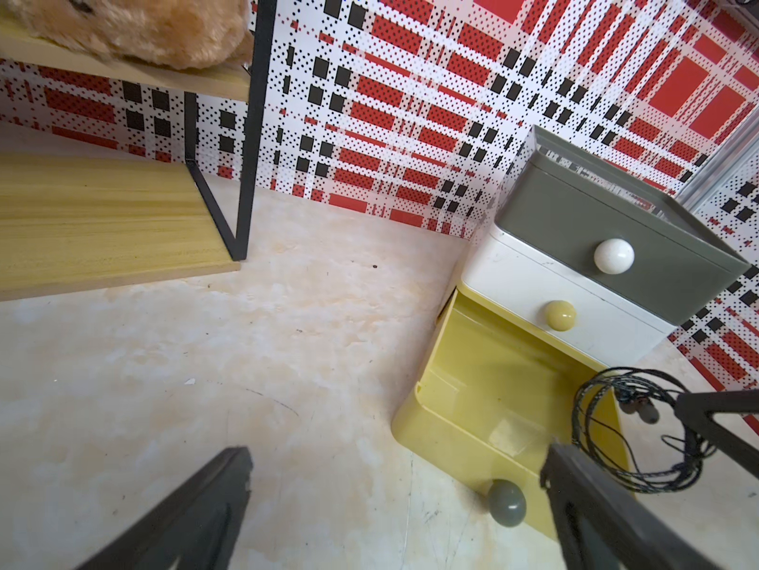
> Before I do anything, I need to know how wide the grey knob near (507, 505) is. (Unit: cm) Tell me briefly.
2.8 cm
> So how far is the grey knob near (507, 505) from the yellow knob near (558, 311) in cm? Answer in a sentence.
I'd say 16.5 cm.
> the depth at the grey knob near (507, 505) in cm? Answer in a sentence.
It's about 23.5 cm away.
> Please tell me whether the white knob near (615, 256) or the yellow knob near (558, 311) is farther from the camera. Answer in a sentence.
The yellow knob is deeper.
